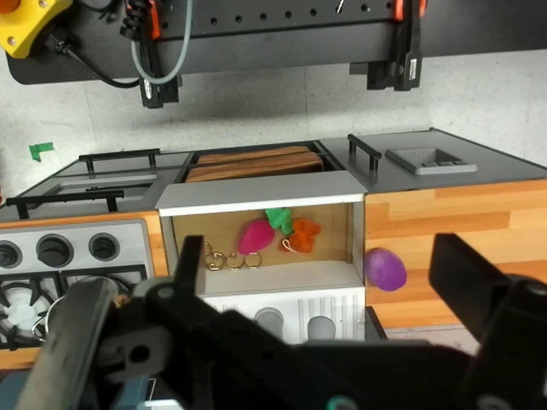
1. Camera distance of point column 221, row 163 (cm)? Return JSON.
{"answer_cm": 99.5}
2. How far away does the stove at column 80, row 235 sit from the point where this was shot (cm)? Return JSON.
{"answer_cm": 63.5}
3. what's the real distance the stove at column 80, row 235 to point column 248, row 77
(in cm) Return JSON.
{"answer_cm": 65.9}
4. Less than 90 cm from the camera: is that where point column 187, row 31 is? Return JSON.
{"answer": true}
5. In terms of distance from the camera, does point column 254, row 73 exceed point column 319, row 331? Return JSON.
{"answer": true}
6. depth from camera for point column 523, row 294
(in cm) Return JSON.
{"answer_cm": 10.9}
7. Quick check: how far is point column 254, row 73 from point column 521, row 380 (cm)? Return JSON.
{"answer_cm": 110.8}
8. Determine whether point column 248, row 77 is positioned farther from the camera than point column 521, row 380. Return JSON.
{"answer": true}
